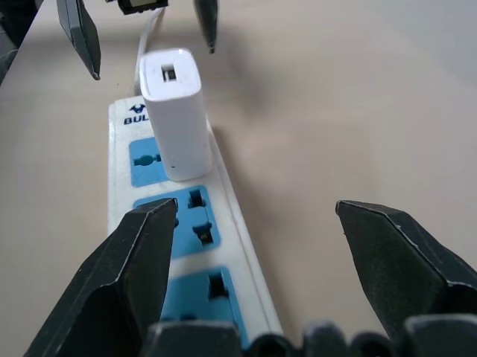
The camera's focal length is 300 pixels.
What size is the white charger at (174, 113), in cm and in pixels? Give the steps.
Physical size ~ 6.1 cm
Opposite edges: (165, 50), (185, 179)
Size in pixels = sqrt((185 - 165)**2 + (179 - 50)**2) = 131 px
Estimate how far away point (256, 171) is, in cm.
17.4
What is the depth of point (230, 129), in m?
0.20
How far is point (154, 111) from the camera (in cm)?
11.8
